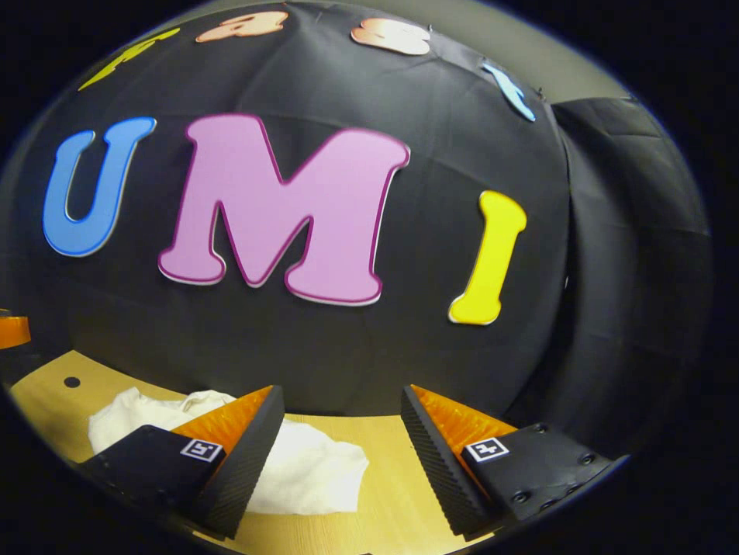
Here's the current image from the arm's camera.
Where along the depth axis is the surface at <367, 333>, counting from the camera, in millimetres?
The depth is 425mm.
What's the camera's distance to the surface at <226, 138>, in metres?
It's about 0.282m away.
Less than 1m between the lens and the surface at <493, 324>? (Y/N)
Y
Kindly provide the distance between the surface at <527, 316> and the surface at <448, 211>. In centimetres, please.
My estimate is 40.2cm.
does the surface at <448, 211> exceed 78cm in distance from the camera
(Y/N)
N
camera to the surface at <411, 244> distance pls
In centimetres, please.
Roughly 41.8cm from the viewpoint.
